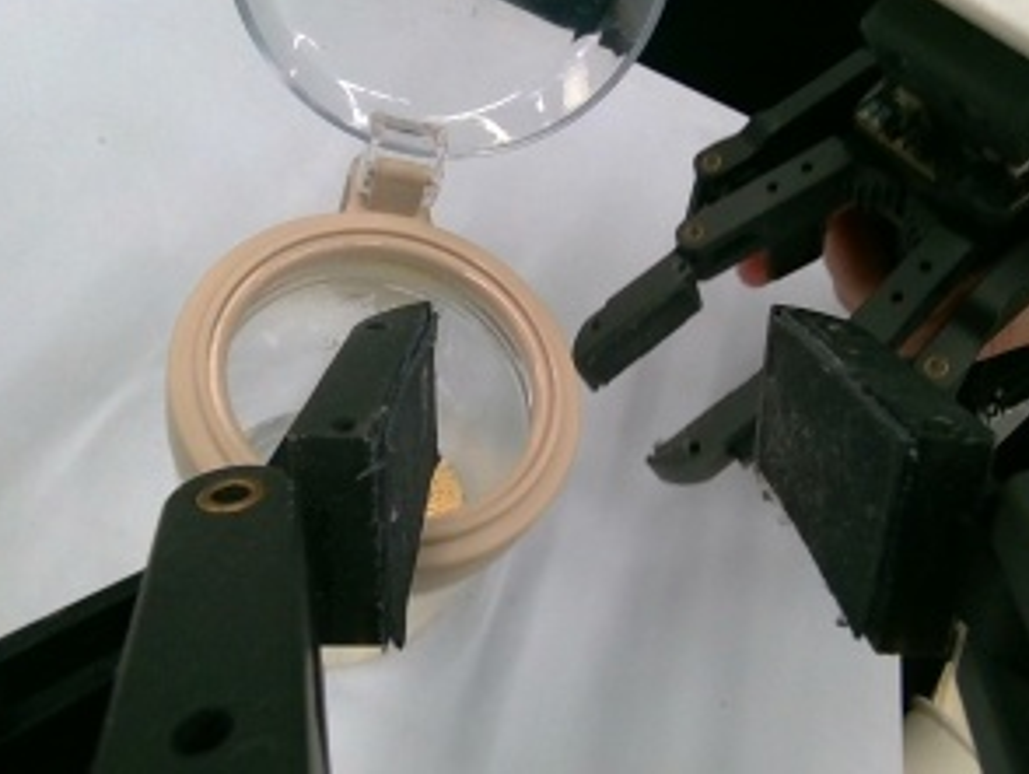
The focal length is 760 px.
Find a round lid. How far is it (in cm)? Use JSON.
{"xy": [449, 40], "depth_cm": 15.4}
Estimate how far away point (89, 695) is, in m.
0.06
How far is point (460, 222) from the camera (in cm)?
29.7
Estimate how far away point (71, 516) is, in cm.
20.1
